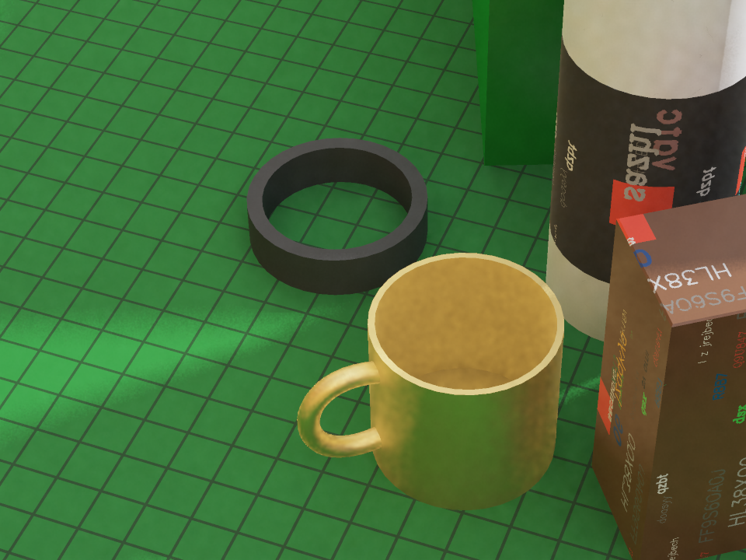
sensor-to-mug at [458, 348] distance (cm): 89
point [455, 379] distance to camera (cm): 90
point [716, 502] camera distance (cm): 80
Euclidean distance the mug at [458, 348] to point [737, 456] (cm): 16
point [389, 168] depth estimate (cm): 98
